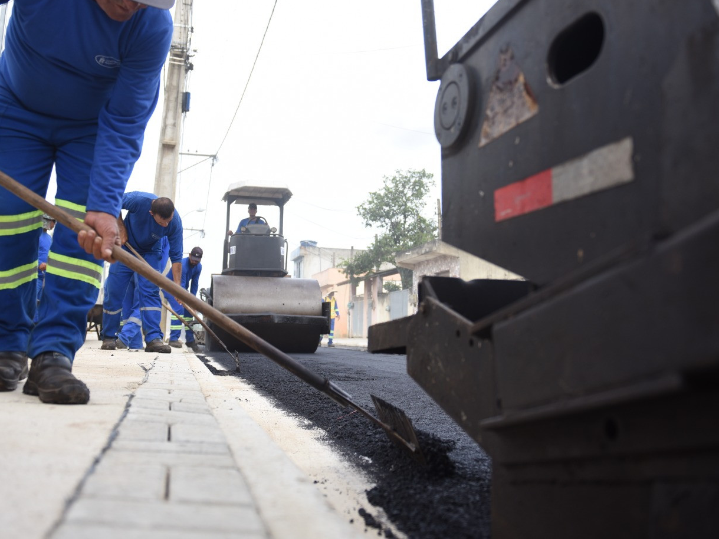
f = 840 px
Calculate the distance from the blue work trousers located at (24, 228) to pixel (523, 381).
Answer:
about 2.42 m
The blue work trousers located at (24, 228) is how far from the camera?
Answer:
about 3.62 m
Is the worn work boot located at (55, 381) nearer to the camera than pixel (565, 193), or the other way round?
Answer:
pixel (565, 193)
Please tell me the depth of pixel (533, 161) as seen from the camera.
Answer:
about 2.20 m
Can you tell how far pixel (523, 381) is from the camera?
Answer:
about 2.04 m
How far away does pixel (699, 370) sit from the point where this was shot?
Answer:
about 1.67 m
